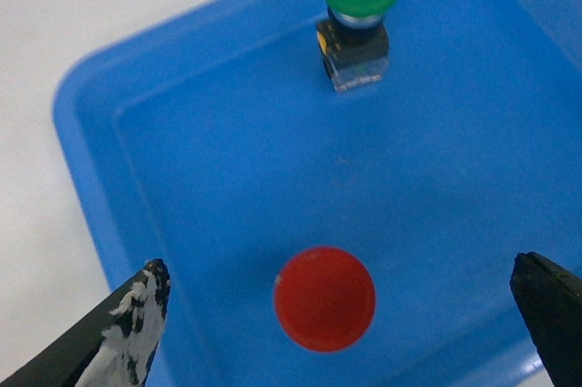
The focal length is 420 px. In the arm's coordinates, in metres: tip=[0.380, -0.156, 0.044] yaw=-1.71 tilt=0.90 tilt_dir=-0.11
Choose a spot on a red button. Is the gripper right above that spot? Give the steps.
Red button: at (325, 299)
Going straight down, the gripper lands at: (338, 294)
Offset right in the picture ≈ -0.005 m
Offset up in the picture ≈ -0.002 m
Picture right, in the arm's axes = (cos(yaw), sin(yaw)) = (cos(-1.71), sin(-1.71)) = (-0.139, -0.990)
Picture up, in the arm's axes = (-sin(yaw), cos(yaw)) = (0.990, -0.139)
Move = offset right · picture right + offset up · picture up = -0.005 · (-0.139, -0.990) + (-0.002) · (0.990, -0.139) = (-0.001, 0.005) m
New position = tip + move = (0.380, -0.156) + (-0.001, 0.005) = (0.379, -0.151) m
Distance to move = √((-0.001)² + 0.005²) = 0.005 m
Lined up (within 0.02 m)? 0.005 < 0.02, so yes
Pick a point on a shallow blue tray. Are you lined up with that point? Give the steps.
Shallow blue tray: at (226, 157)
Going straight down, the gripper lands at: (338, 294)
Offset right in the picture ≈ -0.064 m
Offset up in the picture ≈ 0.090 m
Picture right, in the arm's axes = (cos(yaw), sin(yaw)) = (cos(-1.71), sin(-1.71)) = (-0.139, -0.990)
Picture up, in the arm's axes = (-sin(yaw), cos(yaw)) = (0.990, -0.139)
Move = offset right · picture right + offset up · picture up = -0.064 · (-0.139, -0.990) + 0.090 · (0.990, -0.139) = (0.098, 0.051) m
New position = tip + move = (0.380, -0.156) + (0.098, 0.051) = (0.478, -0.105) m
Distance to move = √(0.098² + 0.051²) = 0.110 m
Lined up (within 0.02 m)? 0.110 ≥ 0.02, so no
